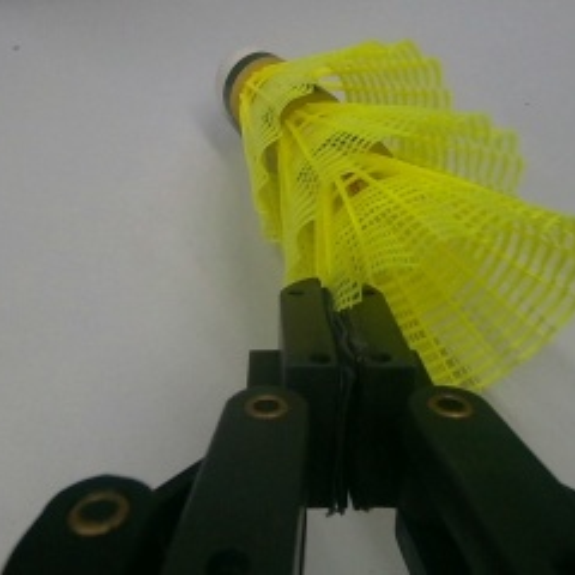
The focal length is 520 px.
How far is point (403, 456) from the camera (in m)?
0.075
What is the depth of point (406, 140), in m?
0.108
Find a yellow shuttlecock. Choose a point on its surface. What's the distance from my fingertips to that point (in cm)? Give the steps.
Where the fingertips would meet: pixel (322, 317), depth ≈ 11.2 cm
Yellow shuttlecock: pixel (386, 173), depth ≈ 9.9 cm
Forward = object depth - fingertip depth = 9.9 - 11.2 = -1.3 cm
Right of the fingertips ≈ 1.1 cm
Down from the fingertips ≈ -2.8 cm
Total distance = √(forward² + right² + down²) = √((-1.3)² + 1.1² + (-2.8)²) = 3.3 cm
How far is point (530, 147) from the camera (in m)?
0.197
